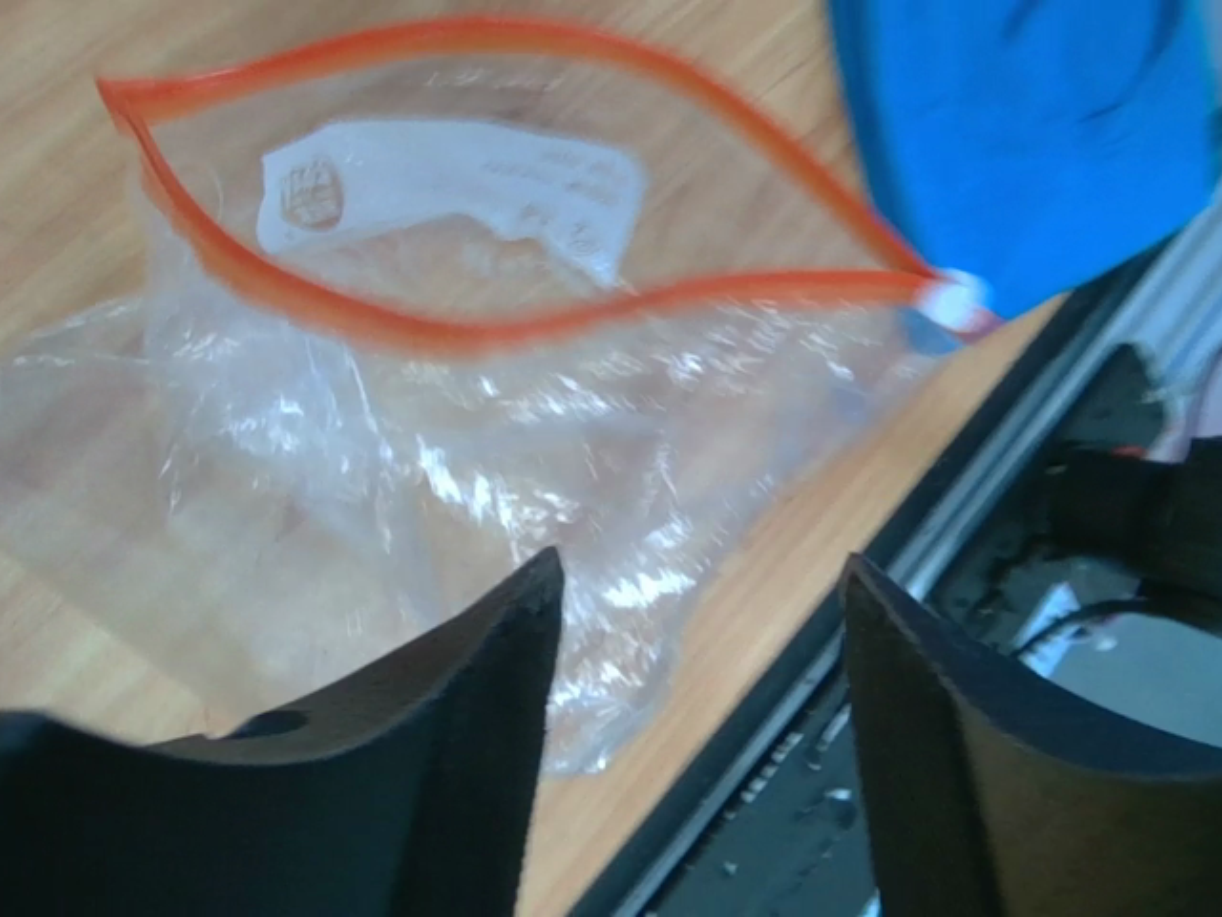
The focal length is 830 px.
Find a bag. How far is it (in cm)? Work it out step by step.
Pixel: (516, 323)
Opposite edges: (181, 677), (662, 54)
Size in the image = sqrt((662 - 181)^2 + (677 - 54)^2) = 787 px
Physical size ≈ 27.9 cm
Distance = focal length * physical size / size in the image = 830 * 27.9 / 787 = 29.4 cm
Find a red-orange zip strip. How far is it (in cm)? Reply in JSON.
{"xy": [149, 104], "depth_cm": 24.0}
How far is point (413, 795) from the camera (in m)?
0.07
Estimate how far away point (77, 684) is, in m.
0.25
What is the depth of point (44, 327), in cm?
23.6
